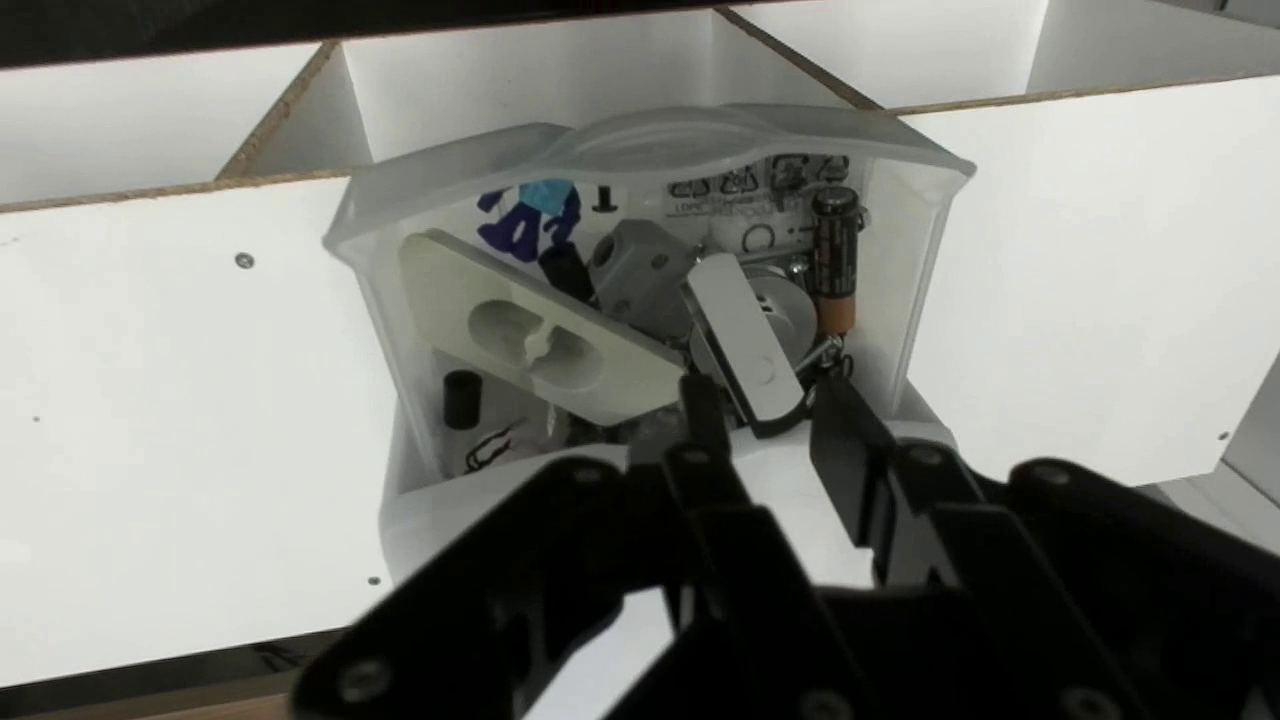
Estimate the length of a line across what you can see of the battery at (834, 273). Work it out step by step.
True size ≈ 5.0 cm
Edge pixels: (834, 334), (836, 186)
Size in the image = √((836 − 834)² + (334 − 186)²) = 148 px
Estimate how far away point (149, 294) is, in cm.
33.1
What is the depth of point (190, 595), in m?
0.439
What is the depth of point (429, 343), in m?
0.222
